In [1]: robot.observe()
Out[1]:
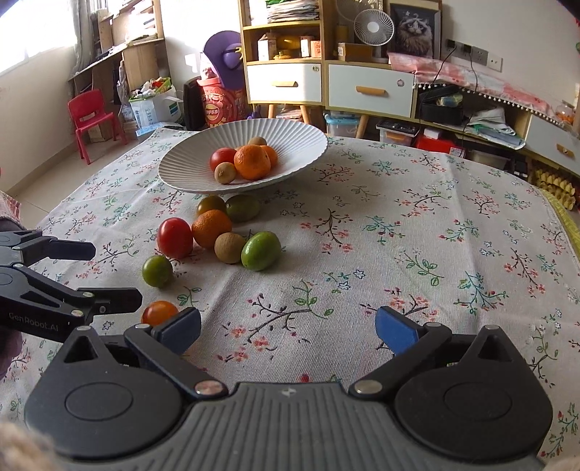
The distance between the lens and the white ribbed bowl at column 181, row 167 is 31.4 cm.
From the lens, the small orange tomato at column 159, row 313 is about 16.6 cm away.
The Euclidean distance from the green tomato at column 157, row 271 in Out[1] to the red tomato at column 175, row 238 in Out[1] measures 3.4 cm.
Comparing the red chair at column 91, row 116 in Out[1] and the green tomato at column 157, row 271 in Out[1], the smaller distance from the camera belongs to the green tomato.
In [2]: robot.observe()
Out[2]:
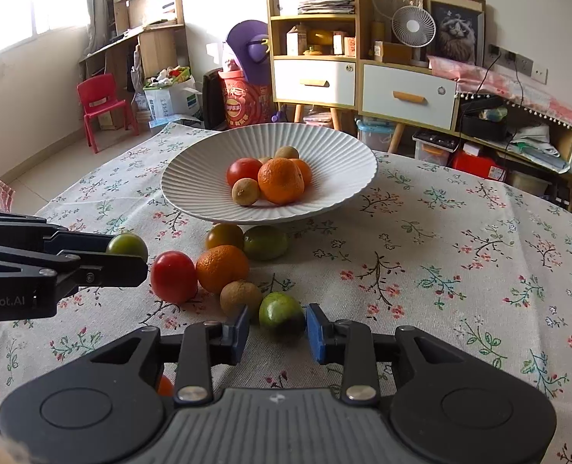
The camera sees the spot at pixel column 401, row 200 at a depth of 28.0 cm.
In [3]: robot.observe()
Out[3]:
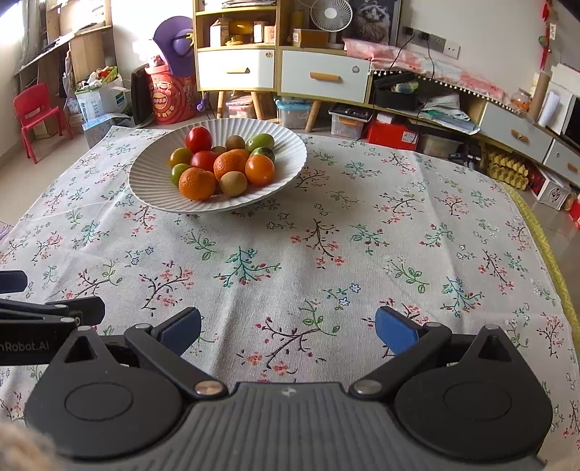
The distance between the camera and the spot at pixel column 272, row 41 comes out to 93.9 cm.
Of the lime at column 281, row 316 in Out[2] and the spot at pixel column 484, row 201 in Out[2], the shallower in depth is the lime at column 281, row 316 in Out[2].
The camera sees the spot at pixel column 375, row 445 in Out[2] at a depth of 3.8 cm.
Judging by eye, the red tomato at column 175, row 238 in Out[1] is 21.8 cm from the camera.
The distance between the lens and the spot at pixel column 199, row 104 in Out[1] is 131.0 cm.
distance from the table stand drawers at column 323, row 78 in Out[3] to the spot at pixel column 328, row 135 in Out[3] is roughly 28.6 cm
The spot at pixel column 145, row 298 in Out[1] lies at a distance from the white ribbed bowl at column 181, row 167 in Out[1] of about 18.3 cm.
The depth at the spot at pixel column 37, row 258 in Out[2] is 8.6 cm.
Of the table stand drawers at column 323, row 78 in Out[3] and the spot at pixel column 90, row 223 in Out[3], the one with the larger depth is the table stand drawers at column 323, row 78 in Out[3].
